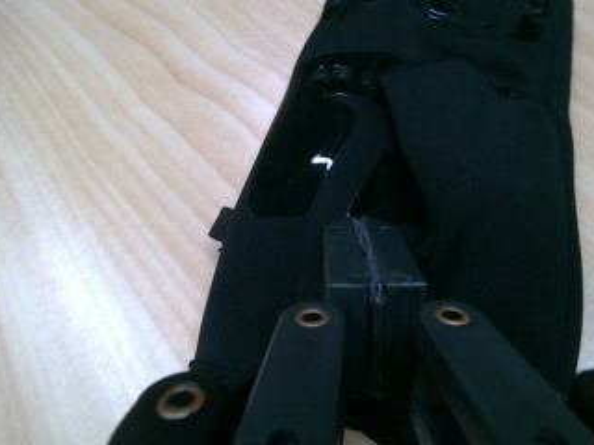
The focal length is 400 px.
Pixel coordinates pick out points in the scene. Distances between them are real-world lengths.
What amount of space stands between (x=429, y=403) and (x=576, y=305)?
52 mm

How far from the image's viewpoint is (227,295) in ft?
0.32

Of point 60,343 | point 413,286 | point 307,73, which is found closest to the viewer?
point 413,286

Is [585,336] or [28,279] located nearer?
[585,336]

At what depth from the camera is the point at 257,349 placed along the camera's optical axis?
0.09 meters

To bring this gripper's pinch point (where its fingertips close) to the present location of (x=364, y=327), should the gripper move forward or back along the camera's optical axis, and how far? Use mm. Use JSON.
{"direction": "back", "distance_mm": 37}

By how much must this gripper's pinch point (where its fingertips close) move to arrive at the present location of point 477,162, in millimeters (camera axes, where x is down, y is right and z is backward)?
(-24, 36, -3)

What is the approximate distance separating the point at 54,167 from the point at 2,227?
25 millimetres

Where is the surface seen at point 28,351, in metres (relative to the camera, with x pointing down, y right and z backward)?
(0.036, -0.075, -0.118)

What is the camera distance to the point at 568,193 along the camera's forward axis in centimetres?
11.0

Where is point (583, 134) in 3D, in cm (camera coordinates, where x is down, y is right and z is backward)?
(-3.1, 10.0, -13.4)

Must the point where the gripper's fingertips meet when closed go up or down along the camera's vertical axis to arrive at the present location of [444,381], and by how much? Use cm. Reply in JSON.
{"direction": "down", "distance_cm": 1.7}

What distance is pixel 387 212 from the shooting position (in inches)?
4.34

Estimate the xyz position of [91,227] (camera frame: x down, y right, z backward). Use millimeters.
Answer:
(1, -66, -135)

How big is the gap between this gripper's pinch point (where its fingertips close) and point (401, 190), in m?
0.02

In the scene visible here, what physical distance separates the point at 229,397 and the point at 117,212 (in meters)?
0.10

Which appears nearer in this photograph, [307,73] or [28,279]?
[28,279]

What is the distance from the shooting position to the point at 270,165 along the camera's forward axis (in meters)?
0.12

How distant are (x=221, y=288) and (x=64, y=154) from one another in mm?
91

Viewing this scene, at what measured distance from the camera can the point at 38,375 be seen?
11.5cm

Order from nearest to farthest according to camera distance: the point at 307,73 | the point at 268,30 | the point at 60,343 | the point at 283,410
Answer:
the point at 283,410, the point at 60,343, the point at 307,73, the point at 268,30

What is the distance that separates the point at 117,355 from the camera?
115mm

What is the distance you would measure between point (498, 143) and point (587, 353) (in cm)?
6.2

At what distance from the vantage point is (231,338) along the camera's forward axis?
0.09 meters

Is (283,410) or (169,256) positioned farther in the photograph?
(169,256)

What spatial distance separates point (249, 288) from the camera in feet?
0.32
